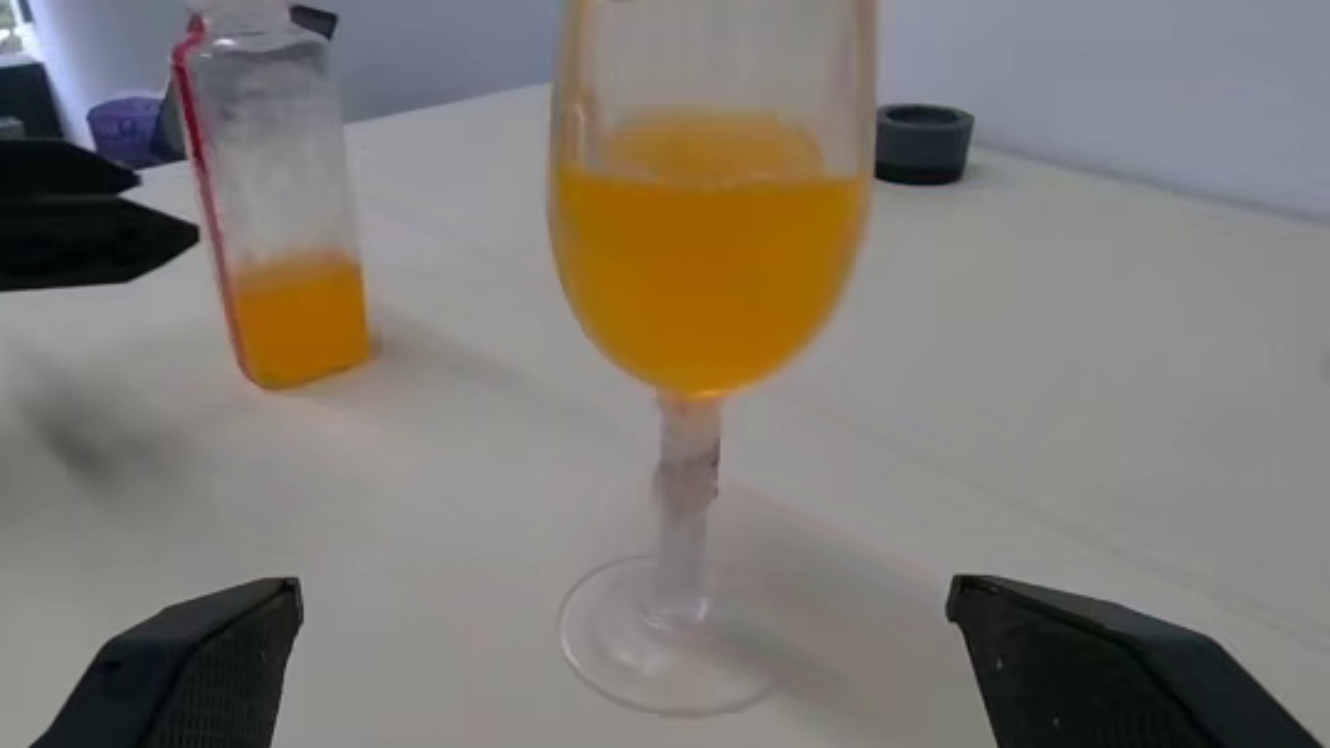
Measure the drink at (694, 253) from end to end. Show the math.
Real span ≈ 6.3 cm
Opposite edges: (556, 253), (855, 253)
Apparent span = 855 − 556 = 299 px
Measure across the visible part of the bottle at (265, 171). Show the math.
Real span ≈ 5.5 cm
Opposite edges: (197, 183), (344, 159)
Apparent span = √((344 − 197)² + (183 − 159)²) = 149 px
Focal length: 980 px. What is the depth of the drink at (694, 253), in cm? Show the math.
Distance from the camera = focal length × real span / apparent span = 980 × 6.3 / 299 = 20.6 cm
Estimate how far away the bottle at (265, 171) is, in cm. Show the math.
Distance from the camera = focal length × real span / apparent span = 980 × 5.5 / 149 = 36.2 cm
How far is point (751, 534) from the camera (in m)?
0.32
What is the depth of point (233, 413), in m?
0.40
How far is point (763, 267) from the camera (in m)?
0.19
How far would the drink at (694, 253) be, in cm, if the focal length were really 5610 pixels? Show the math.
Distance from the camera = focal length × real span / apparent span = 5610 × 6.3 / 299 = 118.2 cm
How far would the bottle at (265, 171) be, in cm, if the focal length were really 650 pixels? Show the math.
Distance from the camera = focal length × real span / apparent span = 650 × 5.5 / 149 = 24.0 cm
